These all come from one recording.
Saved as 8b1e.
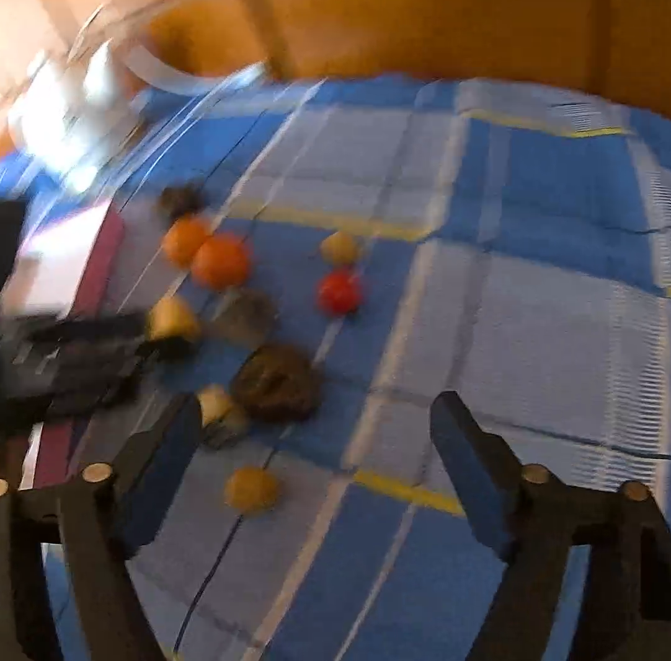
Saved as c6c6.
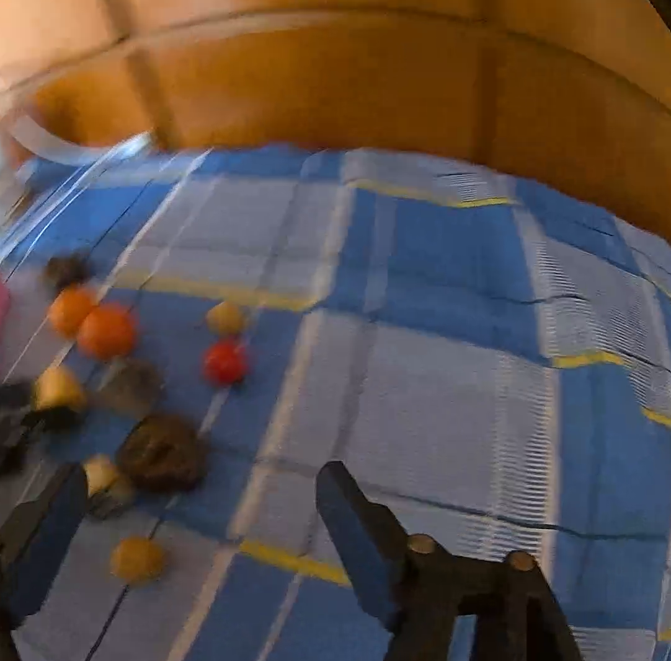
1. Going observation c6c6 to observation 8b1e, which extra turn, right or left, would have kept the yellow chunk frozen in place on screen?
right
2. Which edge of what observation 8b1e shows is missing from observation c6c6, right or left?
left
